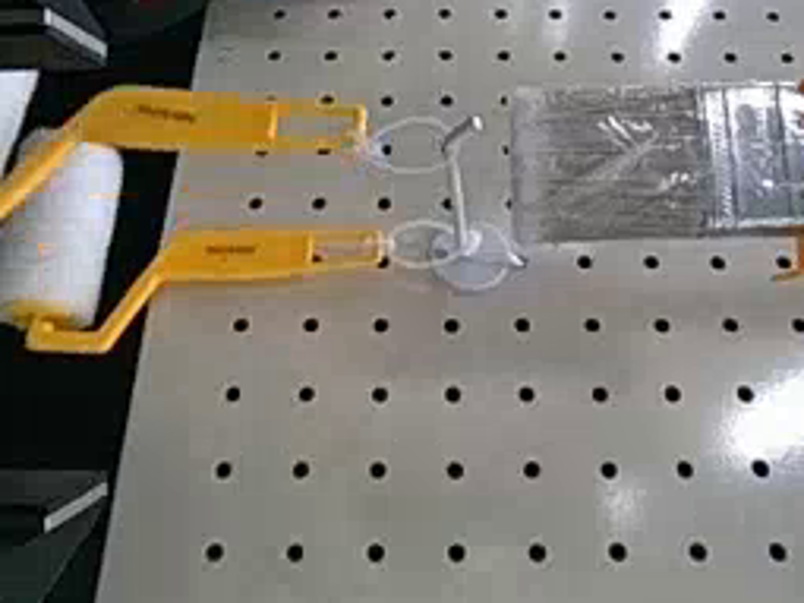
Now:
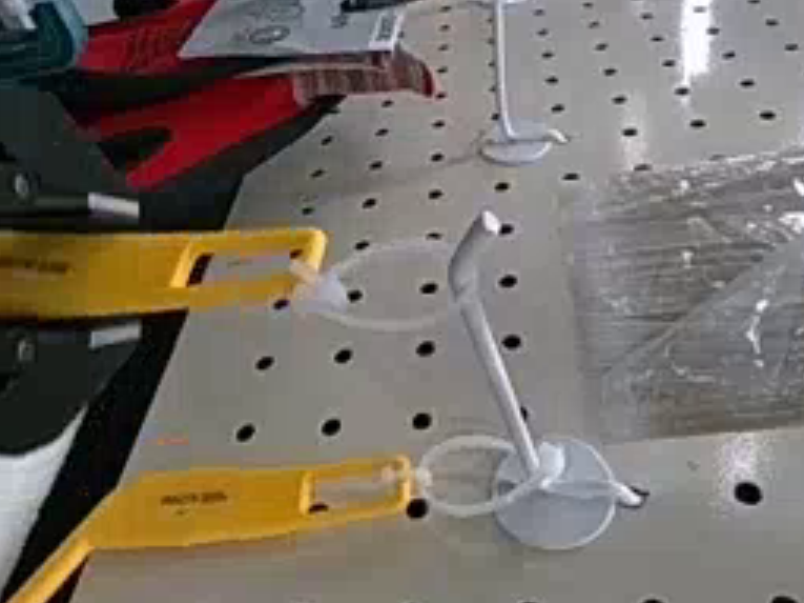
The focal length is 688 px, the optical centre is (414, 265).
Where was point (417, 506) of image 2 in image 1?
[384, 261]
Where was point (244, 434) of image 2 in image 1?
[254, 204]
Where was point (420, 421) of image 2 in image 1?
[383, 204]
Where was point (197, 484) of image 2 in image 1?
[231, 240]
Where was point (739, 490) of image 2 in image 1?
[580, 261]
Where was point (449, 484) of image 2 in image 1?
[406, 249]
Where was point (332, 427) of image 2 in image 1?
[320, 204]
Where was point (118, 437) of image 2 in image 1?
[147, 199]
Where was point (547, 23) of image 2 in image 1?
out of view
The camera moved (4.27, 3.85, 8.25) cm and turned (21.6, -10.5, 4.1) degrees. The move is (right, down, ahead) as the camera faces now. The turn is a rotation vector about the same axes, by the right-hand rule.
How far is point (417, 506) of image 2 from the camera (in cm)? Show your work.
In image 1: (384, 261)
Lens distortion: small
With the camera's turn undone = (384, 261) rotated by (-21.6, 10.5, -4.1) degrees = (524, 532)
Parallax in x = 524 − 417 = 107 px
Pixels from centre = 524 − 414 = 110 px
Depth = (focal length × move right − pixels from centre × move ahead) ÷ parallax = (688 × 4.27 − 110 × 8.25) ÷ 107 = (2937.76 − 907.5) ÷ 107 = 2030.26 ÷ 107 = 19.0 cm
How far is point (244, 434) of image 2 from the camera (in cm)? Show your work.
In image 1: (254, 204)
Lens distortion: small
With the camera's turn undone = (254, 204) rotated by (-21.6, 10.5, -4.1) degrees = (386, 475)
Parallax in x = 386 − 244 = 142 px
Pixels from centre = 386 − 414 = -28 px
Depth = (focal length × move right − pixels from centre × move ahead) ÷ parallax = (688 × 4.27 − (-28) × 8.25) ÷ 142 = (2937.76 − (-231)) ÷ 142 = 3168.76 ÷ 142 = 22.3 cm
